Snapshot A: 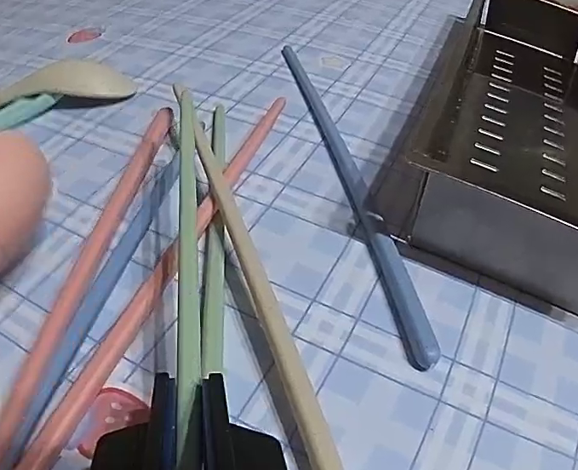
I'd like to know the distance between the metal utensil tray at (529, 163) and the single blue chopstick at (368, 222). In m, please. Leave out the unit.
0.109
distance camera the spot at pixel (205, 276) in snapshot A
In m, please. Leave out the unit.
0.173
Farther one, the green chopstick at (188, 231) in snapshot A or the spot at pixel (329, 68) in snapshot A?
spot at pixel (329, 68) in snapshot A
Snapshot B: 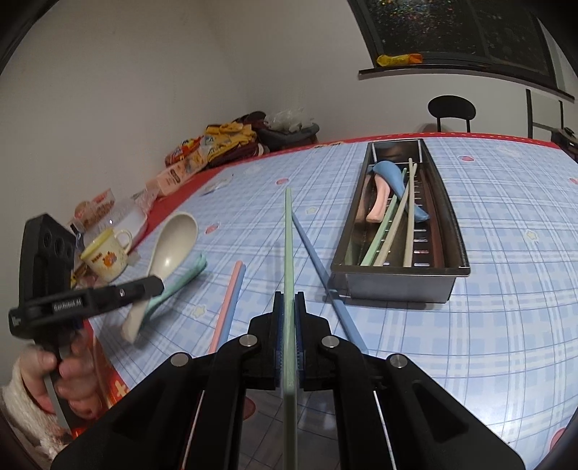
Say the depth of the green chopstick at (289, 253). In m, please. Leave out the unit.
0.155
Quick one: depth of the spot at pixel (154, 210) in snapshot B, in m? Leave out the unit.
0.658
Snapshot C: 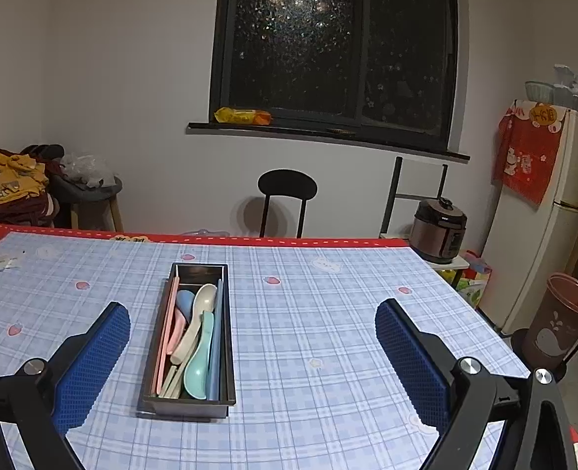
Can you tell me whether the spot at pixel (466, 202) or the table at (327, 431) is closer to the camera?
table at (327, 431)
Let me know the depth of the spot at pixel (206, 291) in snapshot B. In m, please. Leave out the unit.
0.240
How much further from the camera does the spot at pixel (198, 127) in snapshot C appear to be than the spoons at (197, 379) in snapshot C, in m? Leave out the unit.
0.907
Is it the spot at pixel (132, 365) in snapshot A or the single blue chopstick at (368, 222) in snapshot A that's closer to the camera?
spot at pixel (132, 365) in snapshot A
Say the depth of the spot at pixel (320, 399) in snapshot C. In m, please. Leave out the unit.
0.339
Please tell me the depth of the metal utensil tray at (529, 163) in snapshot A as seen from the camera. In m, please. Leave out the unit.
0.246
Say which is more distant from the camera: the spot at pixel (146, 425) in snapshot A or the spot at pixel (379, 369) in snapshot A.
spot at pixel (379, 369) in snapshot A
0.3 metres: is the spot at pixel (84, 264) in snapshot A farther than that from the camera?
no
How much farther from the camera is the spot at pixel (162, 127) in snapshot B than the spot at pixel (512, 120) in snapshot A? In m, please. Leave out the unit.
0.519
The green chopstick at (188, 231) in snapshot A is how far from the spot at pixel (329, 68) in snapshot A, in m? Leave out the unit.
0.177
